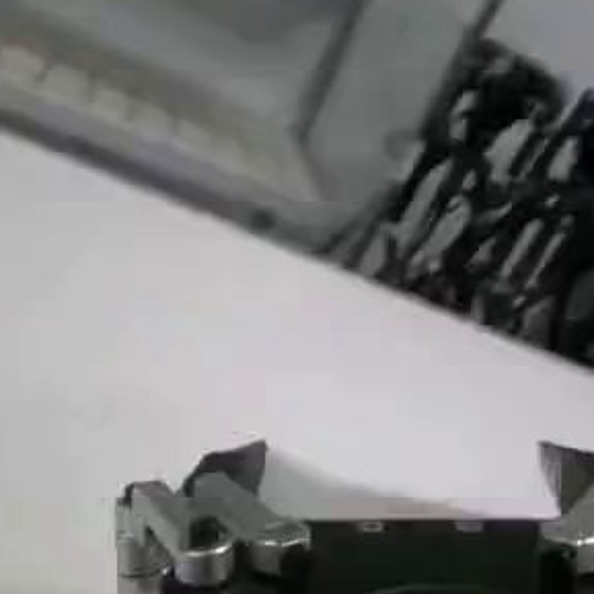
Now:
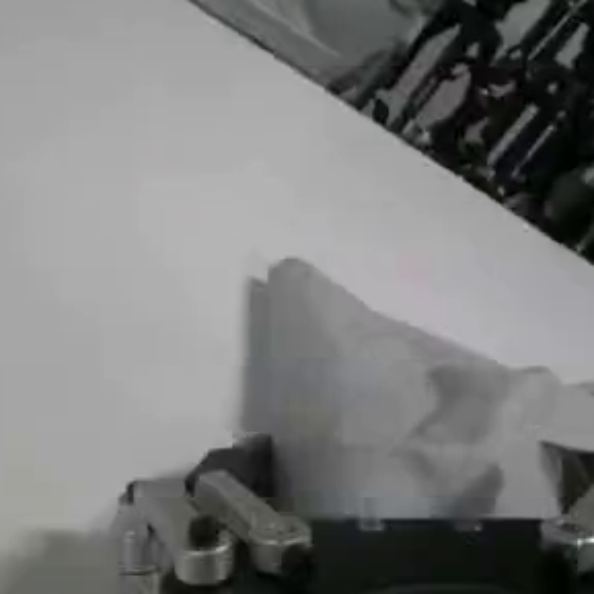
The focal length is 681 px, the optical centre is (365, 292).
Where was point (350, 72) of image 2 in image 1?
[350, 220]
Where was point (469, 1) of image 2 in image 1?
[458, 135]
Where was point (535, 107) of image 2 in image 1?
[538, 221]
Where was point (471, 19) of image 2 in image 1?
[461, 153]
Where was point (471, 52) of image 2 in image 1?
[467, 180]
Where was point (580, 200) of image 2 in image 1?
out of view
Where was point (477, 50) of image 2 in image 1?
[474, 177]
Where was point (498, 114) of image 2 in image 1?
[502, 232]
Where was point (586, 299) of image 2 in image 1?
[592, 414]
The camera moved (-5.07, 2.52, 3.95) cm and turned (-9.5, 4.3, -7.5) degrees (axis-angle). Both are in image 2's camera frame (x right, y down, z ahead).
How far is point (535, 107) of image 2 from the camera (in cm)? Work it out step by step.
Same point in image 1: (538, 221)
Lens distortion: small
With the camera's turn undone = (538, 221) rotated by (9.5, -4.3, 7.5) degrees = (504, 127)
Disparity in x = 504 - 535 = -31 px
Pixels from centre = 504 - 365 = 139 px
Depth = (focal length * move right - pixels from centre * move ahead) / disparity = (681 * (-5.07) - 139 * 3.95) / (-31) = (-3452.67 - 549.05) / (-31) = -4001.72 / (-31) = 129.1 cm
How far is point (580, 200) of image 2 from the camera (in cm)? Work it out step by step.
Same point in image 1: out of view, so can't triangulate
Depth by eye ≈ 150.6 cm
